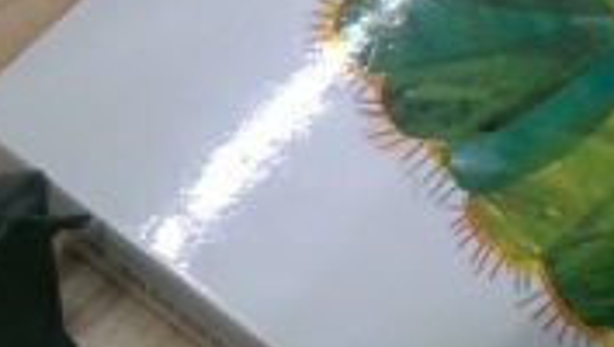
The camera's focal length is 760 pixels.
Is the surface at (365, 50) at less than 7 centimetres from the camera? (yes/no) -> No
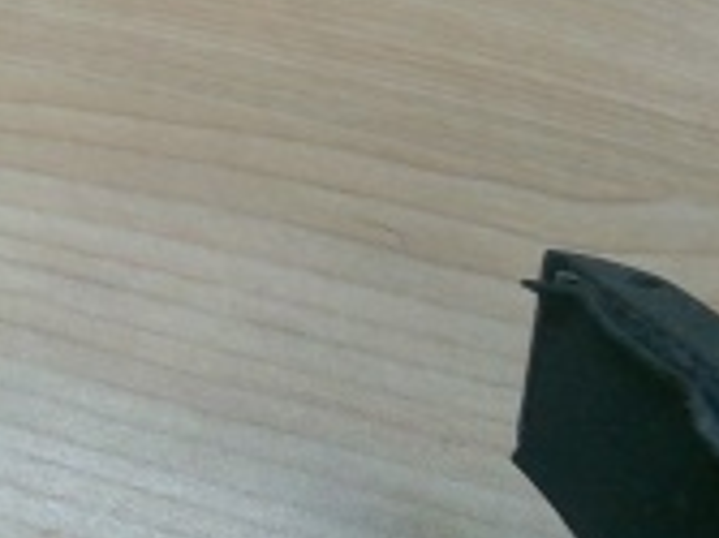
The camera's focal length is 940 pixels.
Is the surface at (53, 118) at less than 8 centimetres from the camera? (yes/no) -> No
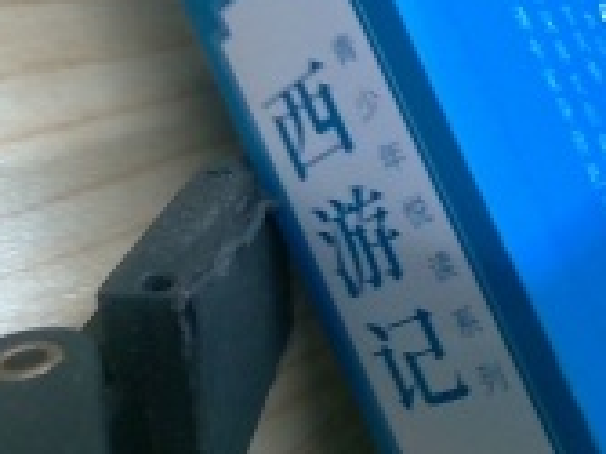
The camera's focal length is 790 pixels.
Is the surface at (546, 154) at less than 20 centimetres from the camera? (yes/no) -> Yes
